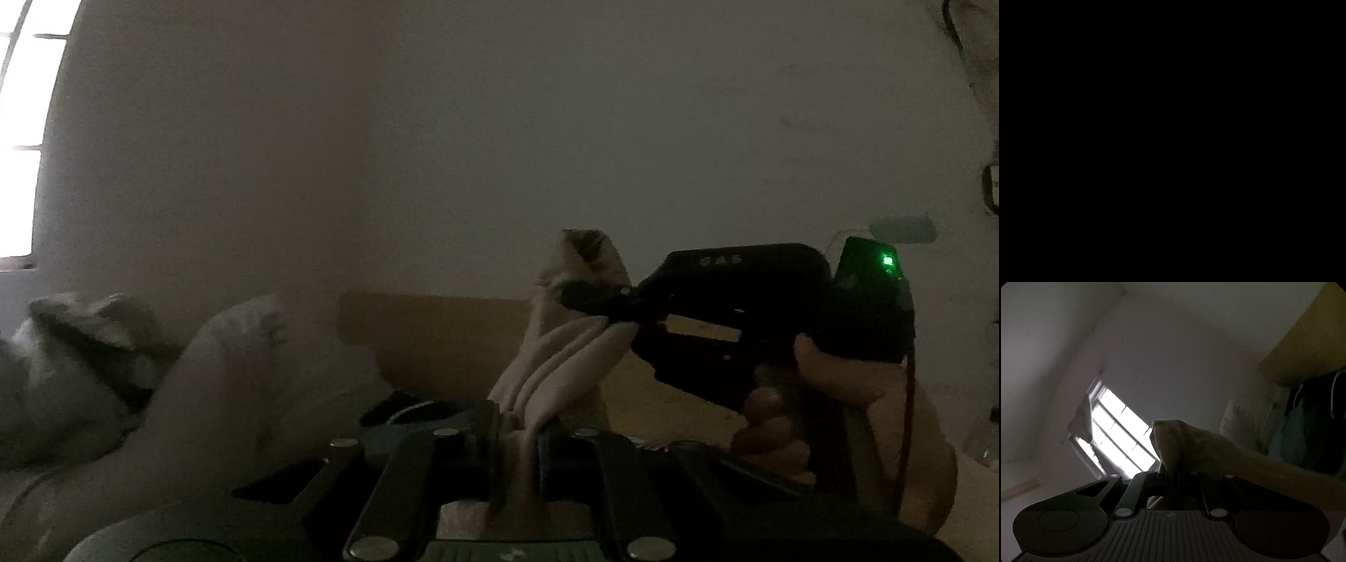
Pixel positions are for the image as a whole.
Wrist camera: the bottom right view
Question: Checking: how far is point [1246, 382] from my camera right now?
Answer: Approximately 4.4 ft.

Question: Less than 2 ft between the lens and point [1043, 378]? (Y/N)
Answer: N

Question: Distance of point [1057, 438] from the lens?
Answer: The depth is 6.3 ft.

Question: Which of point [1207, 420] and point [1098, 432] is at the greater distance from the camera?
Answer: Point [1098, 432], by depth.

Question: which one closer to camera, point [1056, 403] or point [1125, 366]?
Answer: It's point [1125, 366].

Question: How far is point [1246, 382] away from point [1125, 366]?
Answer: The distance is about 4.1 ft.

